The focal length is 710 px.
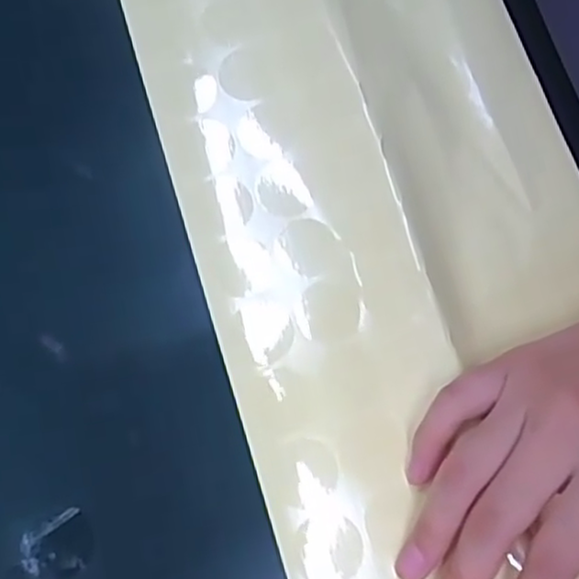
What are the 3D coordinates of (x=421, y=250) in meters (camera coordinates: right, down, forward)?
(0.052, -0.015, 0.274)

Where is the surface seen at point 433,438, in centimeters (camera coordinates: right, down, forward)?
(5.1, 5.2, 24.7)

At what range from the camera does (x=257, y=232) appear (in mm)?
284

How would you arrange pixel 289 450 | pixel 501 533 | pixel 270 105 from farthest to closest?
pixel 270 105
pixel 289 450
pixel 501 533

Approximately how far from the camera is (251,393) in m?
0.267

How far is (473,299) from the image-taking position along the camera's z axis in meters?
0.272

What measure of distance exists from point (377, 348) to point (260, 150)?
95mm

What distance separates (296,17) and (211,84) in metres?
0.050

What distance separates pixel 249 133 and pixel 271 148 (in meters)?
0.012

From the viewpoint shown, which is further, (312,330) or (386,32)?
(386,32)

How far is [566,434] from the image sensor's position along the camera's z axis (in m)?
0.221

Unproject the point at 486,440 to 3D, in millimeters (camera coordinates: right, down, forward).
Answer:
(66, 51, 235)

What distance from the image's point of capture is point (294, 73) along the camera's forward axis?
30.2cm

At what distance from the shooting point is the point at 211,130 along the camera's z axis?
295 millimetres

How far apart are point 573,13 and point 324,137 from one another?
1510 mm

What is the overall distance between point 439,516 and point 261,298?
0.340 feet

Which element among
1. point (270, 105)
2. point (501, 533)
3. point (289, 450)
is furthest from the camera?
point (270, 105)

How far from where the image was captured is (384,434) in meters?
0.263

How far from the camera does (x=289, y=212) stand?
28.6 cm

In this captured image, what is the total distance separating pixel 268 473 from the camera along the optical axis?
0.859 feet

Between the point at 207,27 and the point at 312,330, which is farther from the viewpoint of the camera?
the point at 207,27

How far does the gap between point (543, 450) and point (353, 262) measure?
0.100m

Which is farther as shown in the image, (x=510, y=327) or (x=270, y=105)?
(x=270, y=105)
